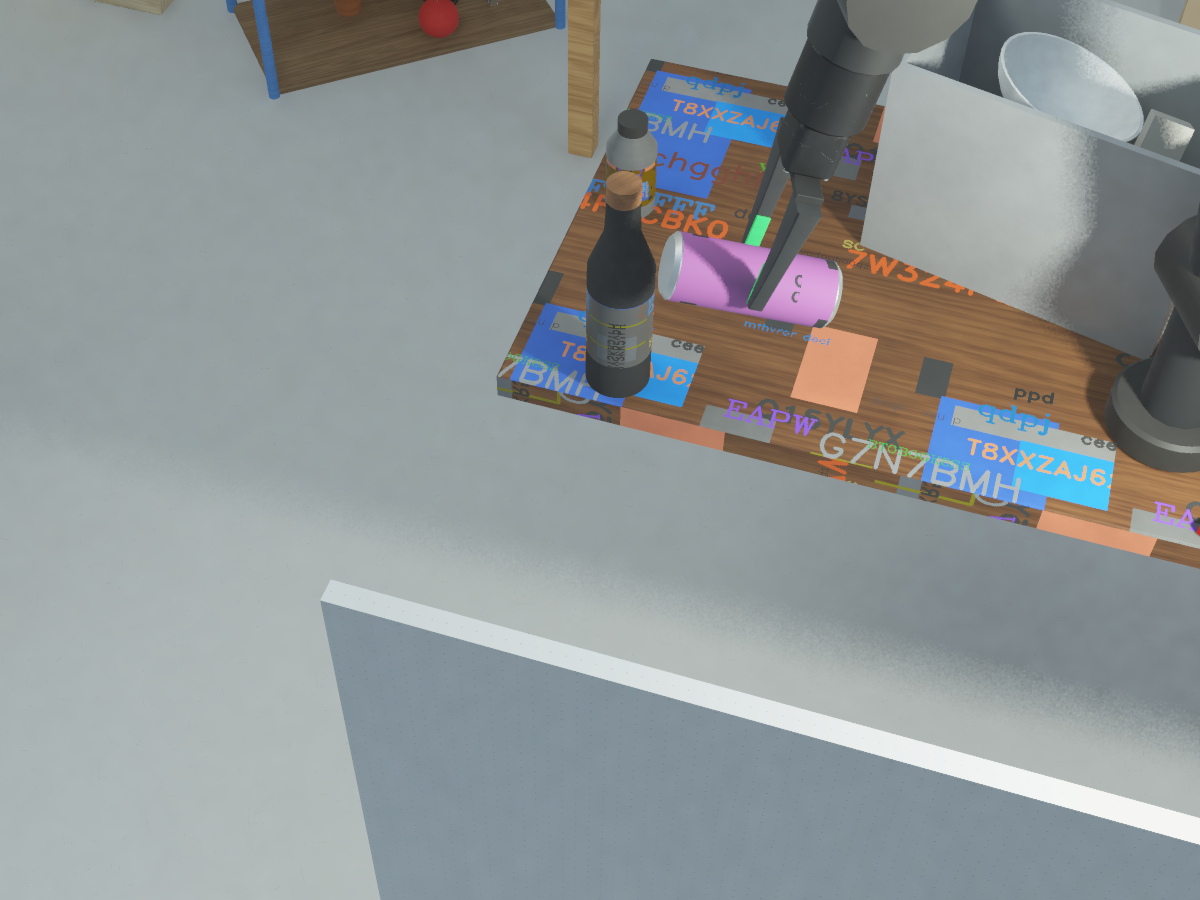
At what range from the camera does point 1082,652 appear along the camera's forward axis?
235.9 cm

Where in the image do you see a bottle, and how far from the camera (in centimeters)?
(620, 295), 140.1 centimeters

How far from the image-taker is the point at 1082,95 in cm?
156.8

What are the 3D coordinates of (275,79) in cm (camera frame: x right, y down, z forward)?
(-61.9, -70.6, 311.7)

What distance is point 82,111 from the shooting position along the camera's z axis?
10.223 feet

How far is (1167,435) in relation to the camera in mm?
1436

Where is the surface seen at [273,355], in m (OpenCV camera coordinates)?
(-0.542, -0.157, 2.713)

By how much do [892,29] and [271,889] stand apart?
58.36 inches

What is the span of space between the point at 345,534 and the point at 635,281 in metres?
1.190

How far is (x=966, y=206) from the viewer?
1.534m

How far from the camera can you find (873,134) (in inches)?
68.95

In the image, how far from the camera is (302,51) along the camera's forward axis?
322.5cm

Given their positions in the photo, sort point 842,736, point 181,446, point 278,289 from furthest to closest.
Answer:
1. point 278,289
2. point 181,446
3. point 842,736

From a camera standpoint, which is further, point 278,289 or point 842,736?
point 278,289

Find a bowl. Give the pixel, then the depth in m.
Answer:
(1068, 84), 1.571 m

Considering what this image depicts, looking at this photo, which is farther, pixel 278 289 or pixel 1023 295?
pixel 278 289

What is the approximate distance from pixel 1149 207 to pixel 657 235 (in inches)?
18.67

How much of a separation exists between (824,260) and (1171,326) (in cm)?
34.2

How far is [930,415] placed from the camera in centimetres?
149.3
